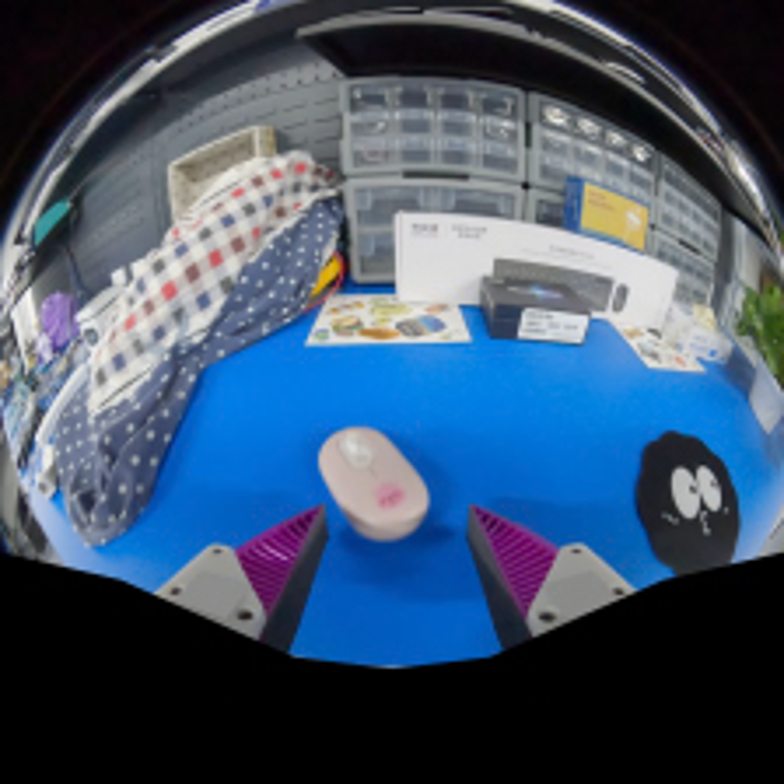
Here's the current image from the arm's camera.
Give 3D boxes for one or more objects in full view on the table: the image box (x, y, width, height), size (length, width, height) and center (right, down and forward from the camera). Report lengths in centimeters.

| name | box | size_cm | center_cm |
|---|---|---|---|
| pink computer mouse | [318, 427, 112, 115] | [9.6, 5.6, 3.3] | [-1.5, 6.7, 21.5] |

